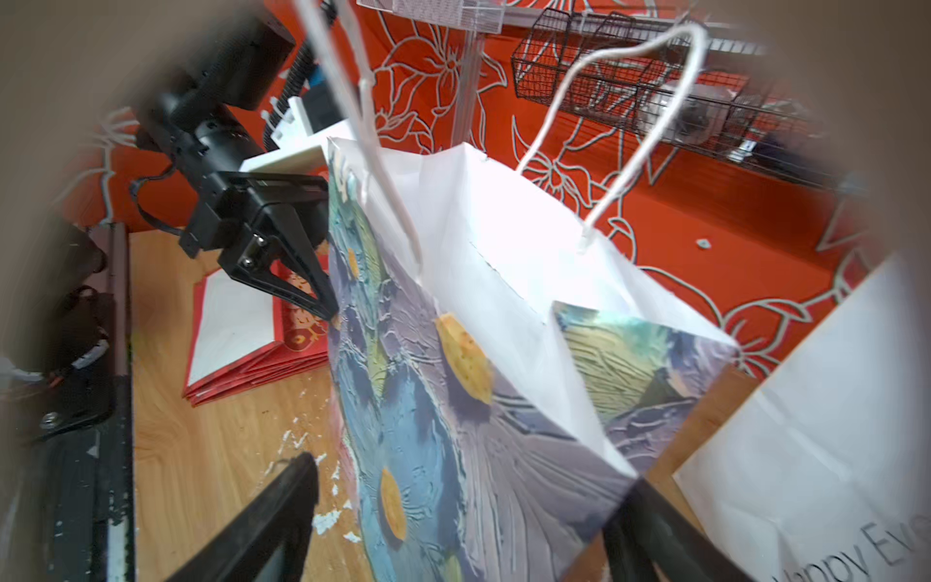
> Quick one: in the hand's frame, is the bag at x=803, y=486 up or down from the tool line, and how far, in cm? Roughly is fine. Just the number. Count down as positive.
16
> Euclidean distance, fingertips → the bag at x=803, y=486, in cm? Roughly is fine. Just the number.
33
